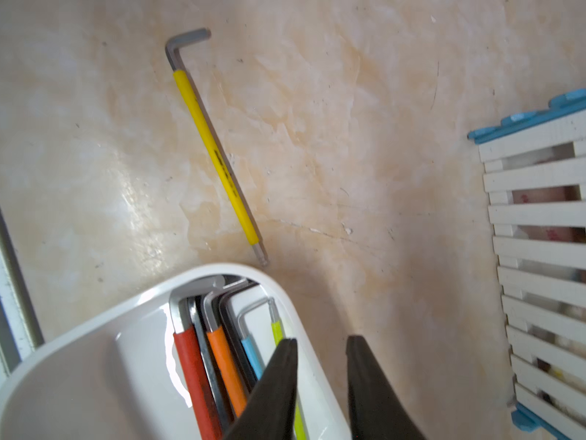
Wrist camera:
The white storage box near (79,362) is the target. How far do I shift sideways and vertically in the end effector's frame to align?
16.6 cm left, 7.1 cm down
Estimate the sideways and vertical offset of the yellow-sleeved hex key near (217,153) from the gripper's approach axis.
8.4 cm left, 4.2 cm up
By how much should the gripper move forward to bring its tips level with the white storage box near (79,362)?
4.6 cm
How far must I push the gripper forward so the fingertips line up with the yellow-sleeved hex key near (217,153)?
13.8 cm
